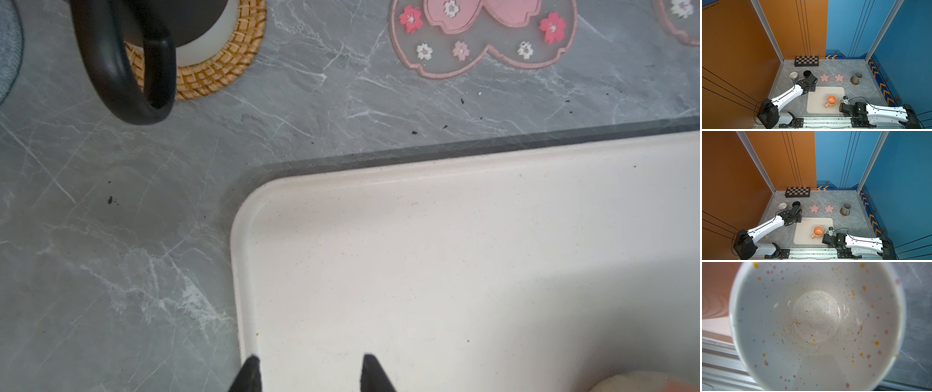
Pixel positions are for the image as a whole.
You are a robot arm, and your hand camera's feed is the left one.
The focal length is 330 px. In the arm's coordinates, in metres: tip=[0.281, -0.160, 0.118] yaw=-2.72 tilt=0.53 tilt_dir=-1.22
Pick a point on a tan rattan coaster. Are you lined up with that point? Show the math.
Tan rattan coaster: pixel (246, 30)
Going straight down, the gripper lands at: (302, 290)
Offset right in the picture ≈ -0.033 m
Offset up in the picture ≈ 0.149 m
Picture right, in the arm's axes = (cos(yaw), sin(yaw)) = (cos(-2.72), sin(-2.72)) = (-0.912, -0.409)
Picture up, in the arm's axes = (-sin(yaw), cos(yaw)) = (0.409, -0.912)
Move = offset right × picture right + offset up × picture up = -0.033 × (-0.912, -0.409) + 0.149 × (0.409, -0.912) = (0.091, -0.122) m
Target = tip + move = (0.281, -0.160) + (0.091, -0.122) = (0.372, -0.282) m
Distance to move = √(0.091² + (-0.122)²) = 0.152 m
Lined up (within 0.02 m)? 0.152 ≥ 0.02, so no
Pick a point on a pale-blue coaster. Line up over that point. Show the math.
Pale-blue coaster: pixel (3, 40)
Going straight down, the gripper lands at: (302, 290)
Offset right in the picture ≈ -0.178 m
Offset up in the picture ≈ 0.142 m
Picture right, in the arm's axes = (cos(yaw), sin(yaw)) = (cos(-2.72), sin(-2.72)) = (-0.912, -0.409)
Picture up, in the arm's axes = (-sin(yaw), cos(yaw)) = (0.409, -0.912)
Move = offset right × picture right + offset up × picture up = -0.178 × (-0.912, -0.409) + 0.142 × (0.409, -0.912) = (0.220, -0.057) m
Target = tip + move = (0.281, -0.160) + (0.220, -0.057) = (0.501, -0.217) m
Distance to move = √(0.220² + (-0.057)²) = 0.227 m
Lined up to begin with (within 0.02 m)? 0.227 ≥ 0.02, so no
